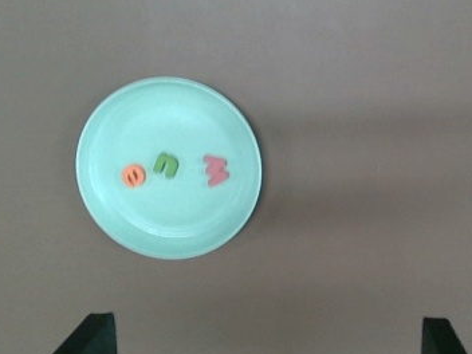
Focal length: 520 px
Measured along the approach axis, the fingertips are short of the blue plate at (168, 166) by 409 mm.
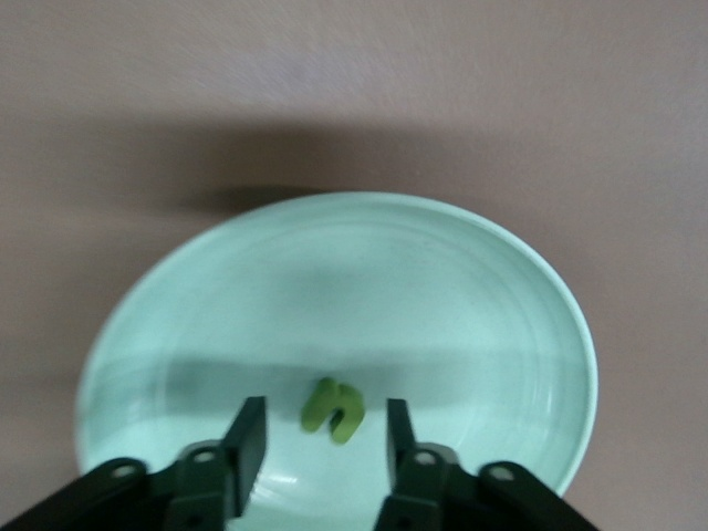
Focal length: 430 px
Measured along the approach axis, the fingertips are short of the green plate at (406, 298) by 14 mm.
